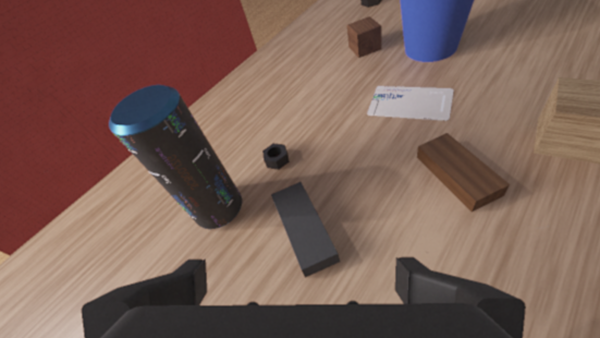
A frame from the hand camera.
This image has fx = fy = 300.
Of the cube @ (365, 36) and the block @ (305, 230), the one closer to the gripper's fingertips is the block.
The can @ (176, 154) sits 13 cm from the gripper's fingertips.
Of the card @ (412, 103) and the nut @ (274, 152), the one closer to the gripper's fingertips is the nut.
Projected onto the approach axis, the distance from the fingertips to the spot at pixel (594, 131) comes to 9 cm.
The left/right gap between the gripper fingers and the spot at pixel (594, 131) measures 23 cm to the right.
Measured from the fingertips, the block @ (462, 171) is 18 cm away.
From the hand camera's perspective, the spot at pixel (594, 131) is offset from the gripper centerline by 8 cm up.
